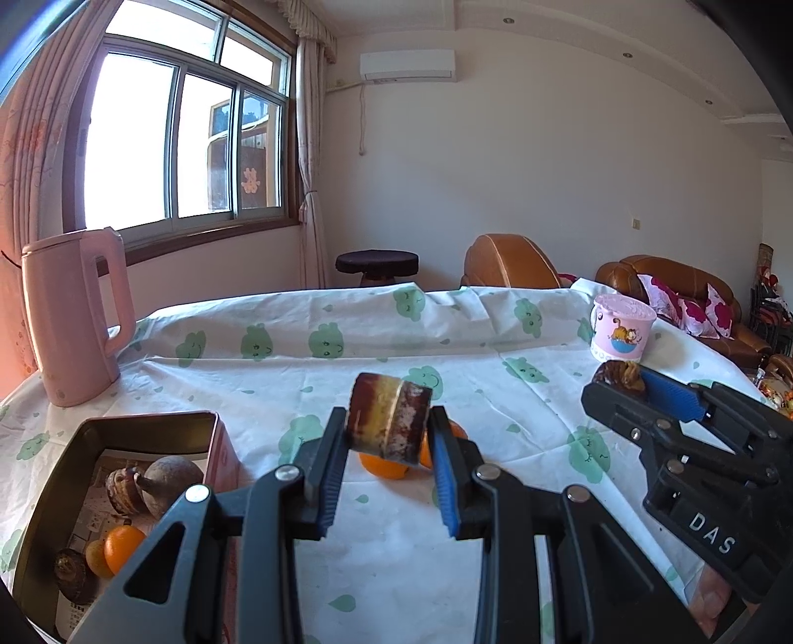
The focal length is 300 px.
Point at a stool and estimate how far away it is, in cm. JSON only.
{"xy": [378, 267], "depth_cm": 199.5}
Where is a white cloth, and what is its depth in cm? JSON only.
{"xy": [241, 358], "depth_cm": 34.7}
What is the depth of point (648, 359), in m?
0.334
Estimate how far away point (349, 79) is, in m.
1.878
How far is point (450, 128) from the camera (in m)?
1.973
